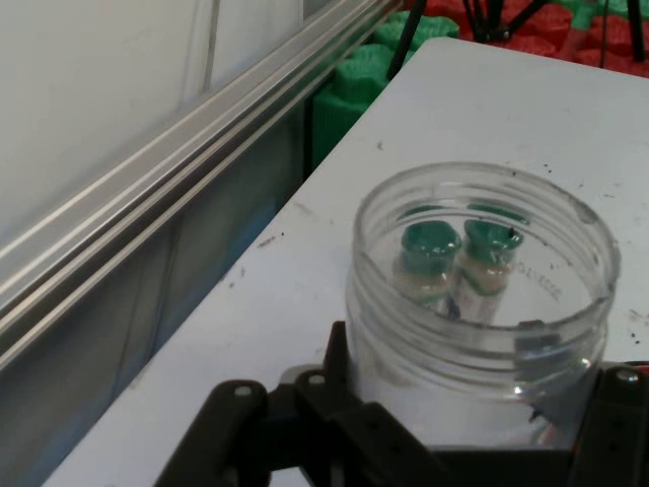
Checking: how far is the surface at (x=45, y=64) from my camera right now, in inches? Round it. About 20 in
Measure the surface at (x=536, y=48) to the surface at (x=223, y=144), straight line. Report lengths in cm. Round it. About 55 cm
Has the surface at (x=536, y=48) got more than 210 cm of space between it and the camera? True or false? False
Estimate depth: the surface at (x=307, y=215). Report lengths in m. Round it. About 0.52 m
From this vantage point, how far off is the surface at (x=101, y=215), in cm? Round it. About 53 cm
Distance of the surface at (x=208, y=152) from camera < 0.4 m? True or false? False
